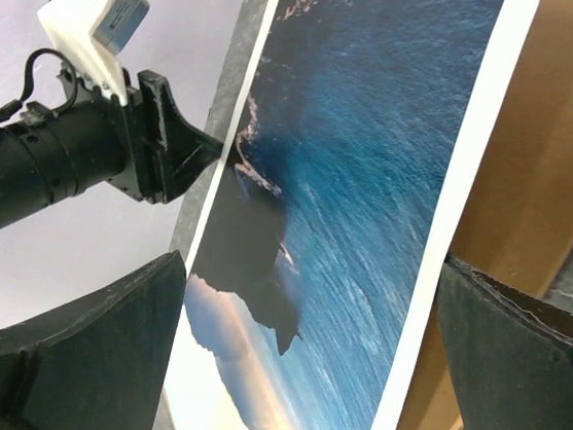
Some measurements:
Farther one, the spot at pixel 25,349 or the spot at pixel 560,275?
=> the spot at pixel 560,275
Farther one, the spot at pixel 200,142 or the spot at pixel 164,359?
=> the spot at pixel 200,142
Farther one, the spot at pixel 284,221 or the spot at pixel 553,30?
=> the spot at pixel 284,221
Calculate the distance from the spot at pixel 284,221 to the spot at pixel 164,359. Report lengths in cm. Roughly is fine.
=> 18 centimeters
